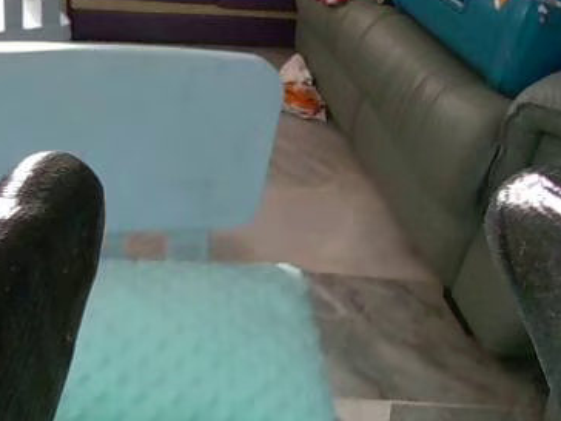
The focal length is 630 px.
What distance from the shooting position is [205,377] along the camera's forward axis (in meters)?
0.54

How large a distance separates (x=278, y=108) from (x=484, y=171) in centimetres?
57.2

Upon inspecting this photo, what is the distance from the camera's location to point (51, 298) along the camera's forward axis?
3.03 inches

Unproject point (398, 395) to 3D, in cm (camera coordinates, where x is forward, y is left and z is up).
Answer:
(118.7, -21.3, -33.2)

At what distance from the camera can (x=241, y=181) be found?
0.70 m

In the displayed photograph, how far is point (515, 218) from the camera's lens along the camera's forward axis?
10.0cm

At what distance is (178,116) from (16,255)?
591mm

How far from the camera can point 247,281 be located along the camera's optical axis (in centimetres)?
64.8

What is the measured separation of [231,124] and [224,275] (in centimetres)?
15.9

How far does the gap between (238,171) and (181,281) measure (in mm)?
143

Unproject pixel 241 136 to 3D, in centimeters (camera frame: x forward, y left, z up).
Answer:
(67.8, 4.3, 8.1)

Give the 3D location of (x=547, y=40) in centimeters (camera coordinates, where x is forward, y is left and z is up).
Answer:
(104.7, -44.9, 28.5)

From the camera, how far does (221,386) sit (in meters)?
0.54

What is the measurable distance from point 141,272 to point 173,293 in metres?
0.04

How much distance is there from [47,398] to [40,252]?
0.02 m

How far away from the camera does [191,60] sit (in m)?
0.63

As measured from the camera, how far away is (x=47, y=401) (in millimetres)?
82

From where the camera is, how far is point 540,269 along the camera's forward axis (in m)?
0.09
